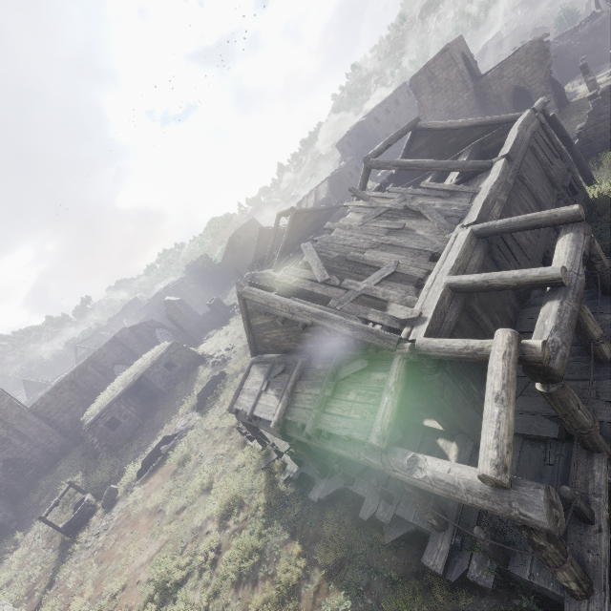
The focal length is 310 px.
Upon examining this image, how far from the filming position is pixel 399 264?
30.7 ft

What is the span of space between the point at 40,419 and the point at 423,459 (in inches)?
1269

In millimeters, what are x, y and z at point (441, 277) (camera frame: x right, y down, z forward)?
(3705, -767, 8320)

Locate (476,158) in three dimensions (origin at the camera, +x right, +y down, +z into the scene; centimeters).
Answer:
(851, -728, 1518)

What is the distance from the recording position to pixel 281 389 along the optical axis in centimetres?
1073

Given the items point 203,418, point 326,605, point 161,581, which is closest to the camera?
point 326,605

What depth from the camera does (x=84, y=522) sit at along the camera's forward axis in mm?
17016

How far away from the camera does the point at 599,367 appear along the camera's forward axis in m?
6.93

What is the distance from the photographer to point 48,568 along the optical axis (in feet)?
51.4

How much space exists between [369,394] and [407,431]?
2.94m

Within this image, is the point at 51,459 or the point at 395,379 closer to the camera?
the point at 395,379

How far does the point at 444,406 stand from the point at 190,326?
107 ft

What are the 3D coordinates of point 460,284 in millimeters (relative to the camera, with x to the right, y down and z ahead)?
(3945, -522, 7770)

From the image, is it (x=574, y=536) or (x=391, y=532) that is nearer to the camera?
(x=574, y=536)

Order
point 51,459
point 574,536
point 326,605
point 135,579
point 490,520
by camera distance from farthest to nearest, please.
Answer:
point 51,459 > point 135,579 > point 326,605 > point 490,520 > point 574,536

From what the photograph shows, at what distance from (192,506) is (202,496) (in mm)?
564

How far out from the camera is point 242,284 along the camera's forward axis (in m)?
10.3

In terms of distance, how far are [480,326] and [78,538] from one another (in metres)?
22.0

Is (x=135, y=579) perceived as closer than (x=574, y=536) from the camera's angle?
No

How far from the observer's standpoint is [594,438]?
559 cm

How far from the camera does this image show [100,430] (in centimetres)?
2145

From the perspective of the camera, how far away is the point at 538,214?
784 centimetres

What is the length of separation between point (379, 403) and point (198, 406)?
1679cm
